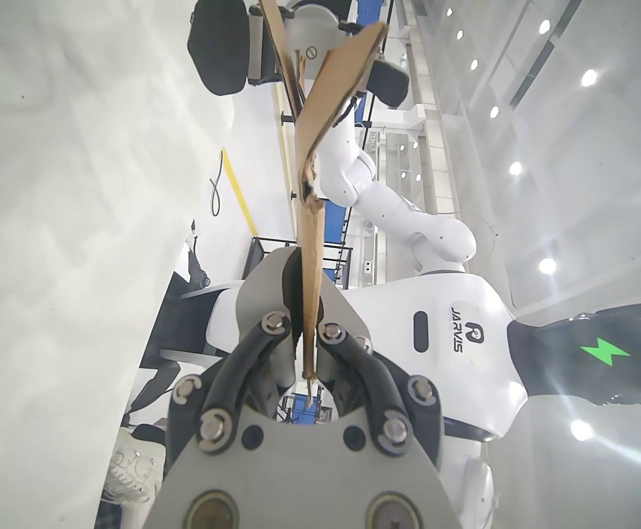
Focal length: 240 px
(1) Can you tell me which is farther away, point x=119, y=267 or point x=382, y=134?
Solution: Point x=382, y=134
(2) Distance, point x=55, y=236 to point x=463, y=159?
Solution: 6.39 m
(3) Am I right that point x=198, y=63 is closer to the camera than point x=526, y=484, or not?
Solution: Yes
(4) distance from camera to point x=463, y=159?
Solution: 4.96 m
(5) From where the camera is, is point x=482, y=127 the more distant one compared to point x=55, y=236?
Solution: Yes
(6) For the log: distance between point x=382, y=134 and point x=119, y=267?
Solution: 6.92 m
